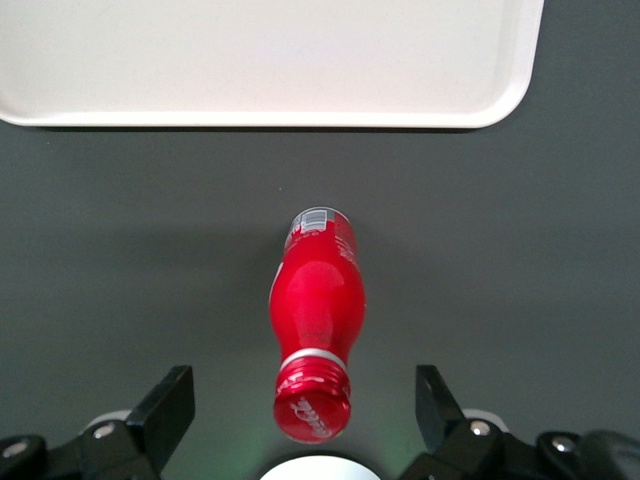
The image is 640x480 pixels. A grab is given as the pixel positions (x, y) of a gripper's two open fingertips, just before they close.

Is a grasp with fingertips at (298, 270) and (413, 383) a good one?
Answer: No

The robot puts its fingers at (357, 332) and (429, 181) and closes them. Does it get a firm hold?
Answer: No

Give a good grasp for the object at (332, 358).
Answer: [[253, 345], [372, 345]]

